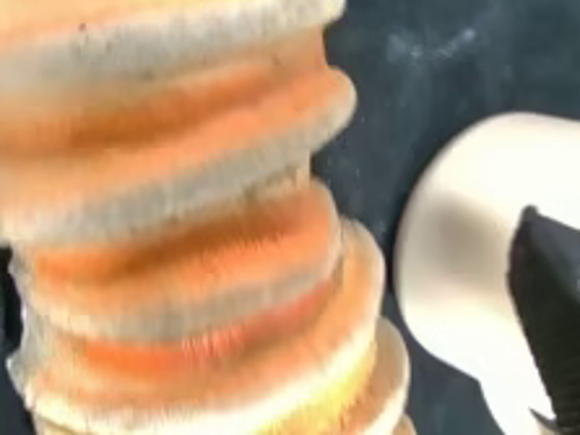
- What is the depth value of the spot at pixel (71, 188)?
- Estimated at 9.1 cm.
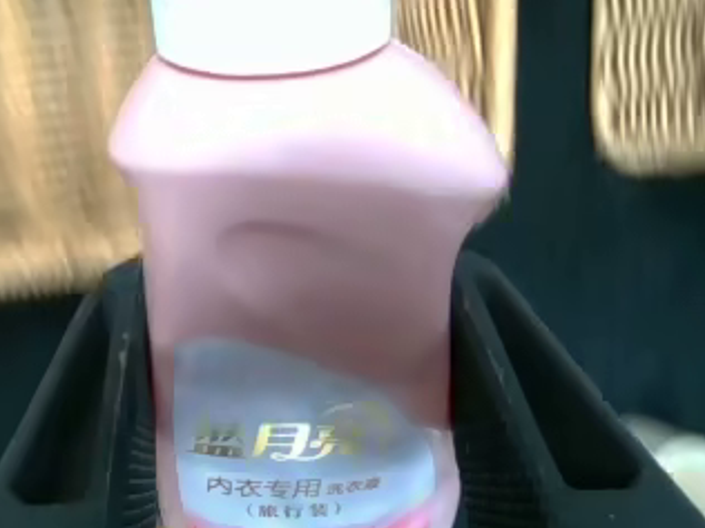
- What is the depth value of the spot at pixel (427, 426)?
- Estimated at 10.6 cm.
